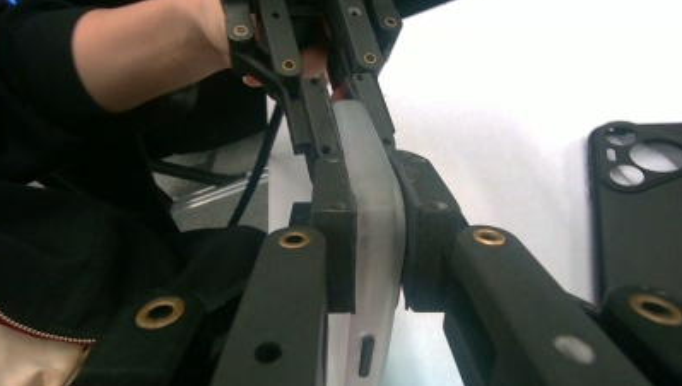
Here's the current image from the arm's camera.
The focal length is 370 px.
sensor-to-surface at x=349, y=33 distance	14.9 centimetres.
closer to viewer the surface at x=397, y=195 vs the surface at x=599, y=7	The surface at x=397, y=195.
depth reading for the surface at x=672, y=125	24.3 centimetres.
the surface at x=441, y=157 distance to camera	30.4 centimetres.
